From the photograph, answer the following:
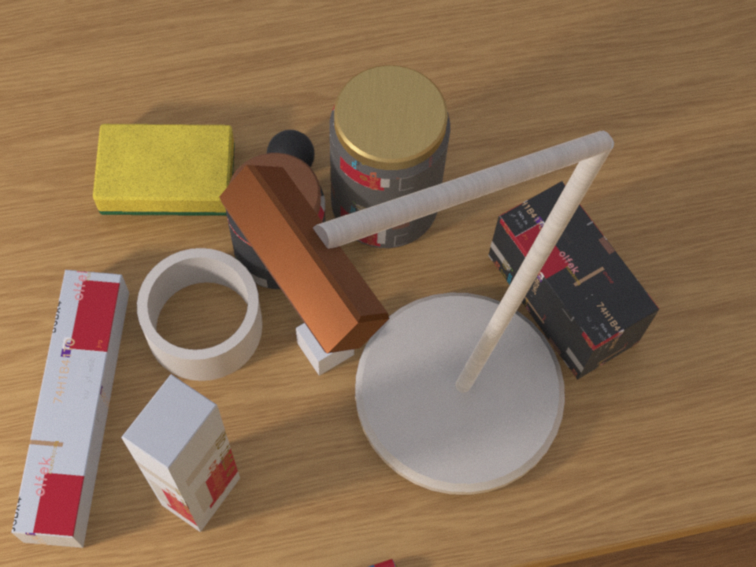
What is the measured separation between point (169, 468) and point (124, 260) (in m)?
0.292

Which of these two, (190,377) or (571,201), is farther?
(190,377)

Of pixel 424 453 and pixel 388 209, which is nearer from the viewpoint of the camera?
pixel 388 209

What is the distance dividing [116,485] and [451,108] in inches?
16.63

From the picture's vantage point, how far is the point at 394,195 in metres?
0.893

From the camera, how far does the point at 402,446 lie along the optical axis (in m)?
0.899

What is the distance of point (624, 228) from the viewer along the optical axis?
0.997m

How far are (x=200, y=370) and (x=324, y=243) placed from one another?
410 mm

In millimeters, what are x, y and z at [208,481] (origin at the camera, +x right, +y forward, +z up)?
(-116, 824, -136)

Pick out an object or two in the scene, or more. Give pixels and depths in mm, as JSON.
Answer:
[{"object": "sponge", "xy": [163, 169], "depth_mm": 974}]

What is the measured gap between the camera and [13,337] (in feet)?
3.098

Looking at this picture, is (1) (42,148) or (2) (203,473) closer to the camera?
(2) (203,473)

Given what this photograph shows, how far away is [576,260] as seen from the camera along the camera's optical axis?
0.903 metres

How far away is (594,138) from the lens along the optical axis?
2.084ft

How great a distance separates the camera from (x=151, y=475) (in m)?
0.790

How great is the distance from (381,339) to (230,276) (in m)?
0.128

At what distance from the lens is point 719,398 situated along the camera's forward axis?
939 mm

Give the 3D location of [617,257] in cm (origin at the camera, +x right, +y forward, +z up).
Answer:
(18.1, 90.5, 2.0)
